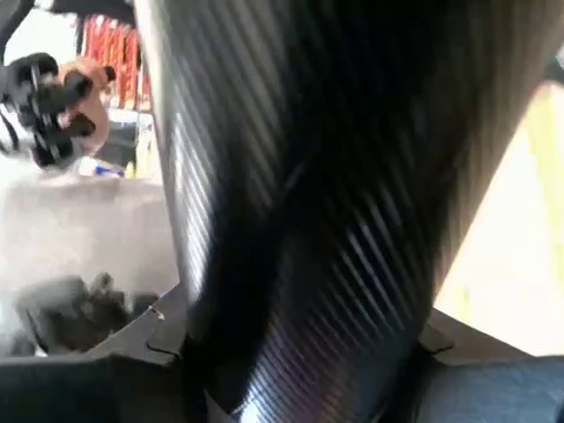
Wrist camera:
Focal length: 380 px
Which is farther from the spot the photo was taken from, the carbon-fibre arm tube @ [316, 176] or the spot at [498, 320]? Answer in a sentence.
Of the pair the carbon-fibre arm tube @ [316, 176] and the spot at [498, 320], the one farther out is the spot at [498, 320].

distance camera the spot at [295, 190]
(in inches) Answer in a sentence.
Seen from the camera, the spot at [295, 190] lies at a depth of 1.8 inches.

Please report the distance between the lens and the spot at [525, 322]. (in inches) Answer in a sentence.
Measured from the camera, the spot at [525, 322] is 12.5 inches away.

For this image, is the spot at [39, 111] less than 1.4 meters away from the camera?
Yes.

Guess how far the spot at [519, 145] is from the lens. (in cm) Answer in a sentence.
The range from the camera to the spot at [519, 145] is 33.9 centimeters.

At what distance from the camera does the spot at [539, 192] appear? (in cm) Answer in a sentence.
The z-distance from the camera to the spot at [539, 192] is 32.1 centimeters.

